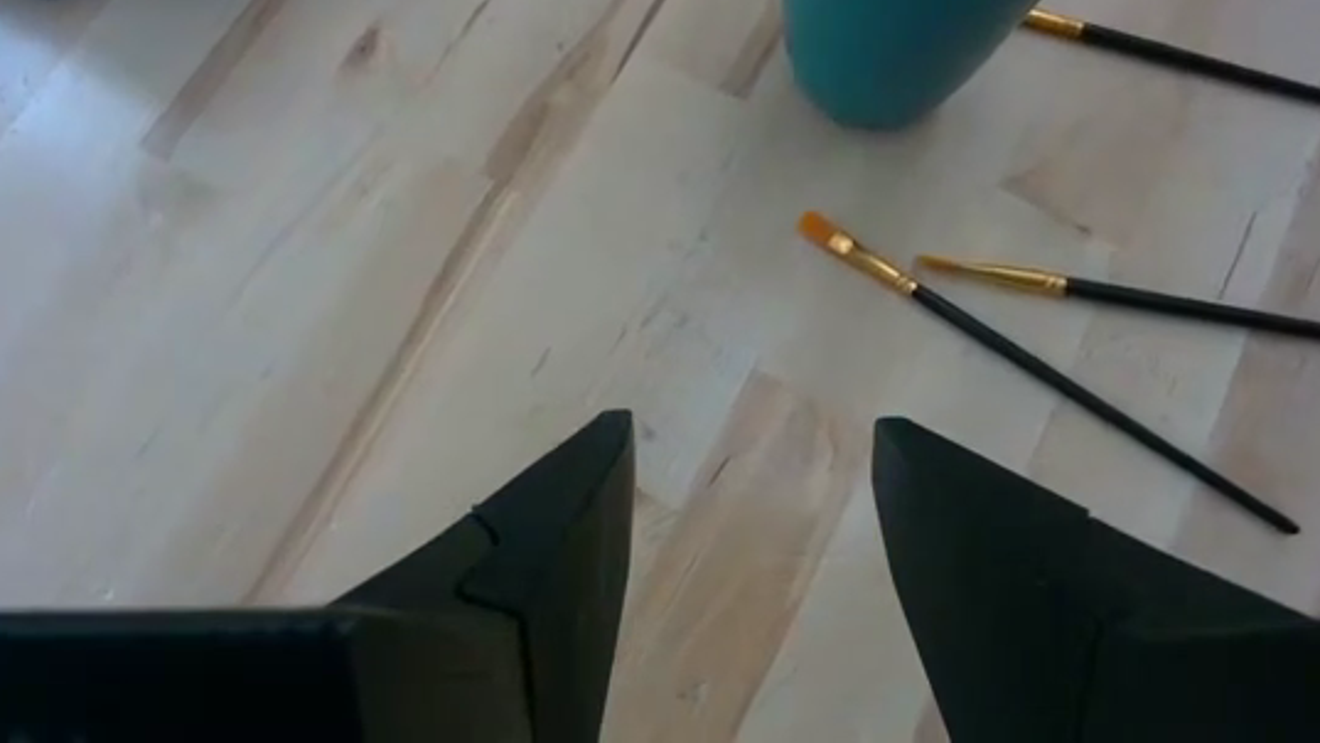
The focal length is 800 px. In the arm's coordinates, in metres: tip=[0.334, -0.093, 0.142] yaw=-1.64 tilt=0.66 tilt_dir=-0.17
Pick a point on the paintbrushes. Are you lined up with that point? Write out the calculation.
Paintbrushes: pixel (1045, 360)
Where the gripper would land if lowered straight down: (683, 508)
Gap right in the image ≈ 0.113 m
Gap up in the image ≈ 0.044 m
Image right, in the arm's axes = (cos(yaw), sin(yaw)) = (cos(-1.64), sin(-1.64)) = (-0.069, -0.998)
Image up, in the arm's axes = (-sin(yaw), cos(yaw)) = (0.998, -0.069)
Move = gap right × image right + gap up × image up = 0.113 × (-0.069, -0.998) + 0.044 × (0.998, -0.069) = (0.036, -0.116) m
Goal = tip + move = (0.334, -0.093) + (0.036, -0.116) = (0.370, -0.209) m
Distance to move = √(0.036² + (-0.116)²) = 0.121 m
Lined up (within 0.02 m)? 0.121 ≥ 0.02, so no
